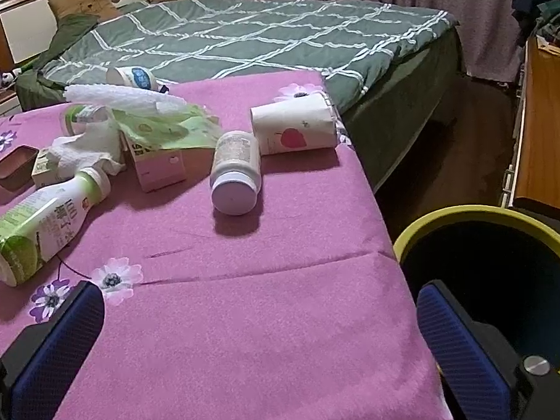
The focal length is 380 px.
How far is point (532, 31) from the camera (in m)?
1.61
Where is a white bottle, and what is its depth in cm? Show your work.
Pixel: (237, 181)
Edge pixels: (211, 172), (260, 172)
Size in pixels = 260 − 211 = 49 px
Real size ≈ 4.4 cm
Depth = focal length × real size / size in pixels = 380 × 4.4 / 49 = 34.1 cm
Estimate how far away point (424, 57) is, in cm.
140.0
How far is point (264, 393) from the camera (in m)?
0.20
